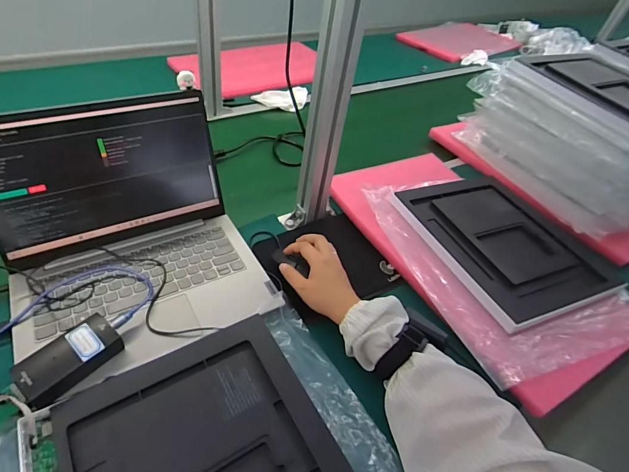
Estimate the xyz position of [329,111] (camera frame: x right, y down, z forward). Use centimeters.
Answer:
(2.0, -17.6, 53.4)

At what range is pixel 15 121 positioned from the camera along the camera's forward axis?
0.459m

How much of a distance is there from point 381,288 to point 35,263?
506mm

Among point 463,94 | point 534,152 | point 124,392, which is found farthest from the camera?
point 463,94

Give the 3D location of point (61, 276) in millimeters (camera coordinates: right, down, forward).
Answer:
(-356, 56, 509)

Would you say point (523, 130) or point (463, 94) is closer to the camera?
point (523, 130)

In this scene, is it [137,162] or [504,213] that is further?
[504,213]

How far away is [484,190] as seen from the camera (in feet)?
2.428

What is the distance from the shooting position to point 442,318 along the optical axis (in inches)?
21.44

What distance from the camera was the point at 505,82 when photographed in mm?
832

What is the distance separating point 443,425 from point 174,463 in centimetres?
27.3

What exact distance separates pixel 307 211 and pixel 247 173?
0.769 ft

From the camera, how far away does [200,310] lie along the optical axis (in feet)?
1.649

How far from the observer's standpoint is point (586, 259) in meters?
0.601

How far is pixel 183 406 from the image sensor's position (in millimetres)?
399

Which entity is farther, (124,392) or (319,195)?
(319,195)

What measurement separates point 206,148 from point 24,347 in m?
0.371

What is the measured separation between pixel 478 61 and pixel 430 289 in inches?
44.37

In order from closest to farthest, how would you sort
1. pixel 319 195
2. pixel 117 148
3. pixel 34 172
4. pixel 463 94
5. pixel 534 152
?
pixel 34 172, pixel 117 148, pixel 319 195, pixel 534 152, pixel 463 94

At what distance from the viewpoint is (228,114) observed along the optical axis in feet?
3.175

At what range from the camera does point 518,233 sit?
668 millimetres

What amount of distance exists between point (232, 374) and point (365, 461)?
0.173 m

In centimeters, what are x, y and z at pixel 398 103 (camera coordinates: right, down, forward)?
(23.2, -37.2, 107.9)
